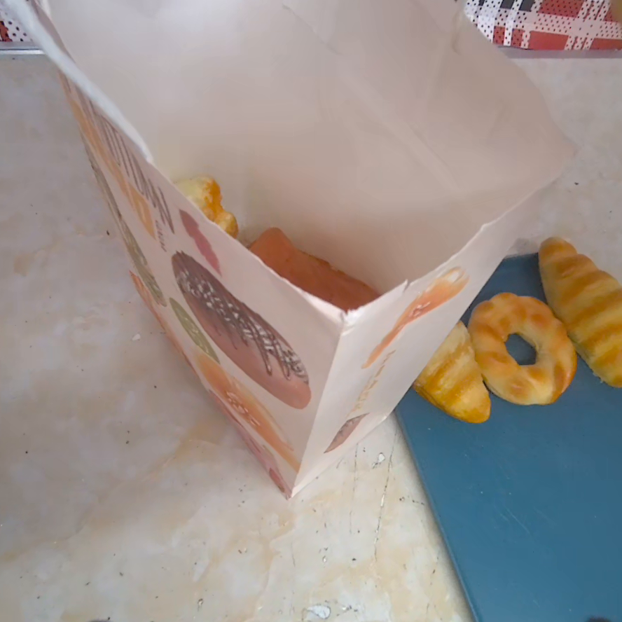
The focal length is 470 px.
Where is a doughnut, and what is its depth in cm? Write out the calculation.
Pixel: (536, 383)
Edges: (502, 292), (544, 404)
Span in the image = √((544 - 502)² + (404 - 292)²) = 120 px
True span ≈ 10.4 cm
Distance = focal length × true span / span in the image = 470 × 10.4 / 120 = 40.7 cm
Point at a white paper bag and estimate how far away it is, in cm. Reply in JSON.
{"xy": [307, 83], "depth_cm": 26.5}
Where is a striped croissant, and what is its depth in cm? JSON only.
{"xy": [592, 302], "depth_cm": 44.1}
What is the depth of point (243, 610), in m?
0.328
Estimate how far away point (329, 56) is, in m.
0.240
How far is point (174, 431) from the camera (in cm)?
36.5
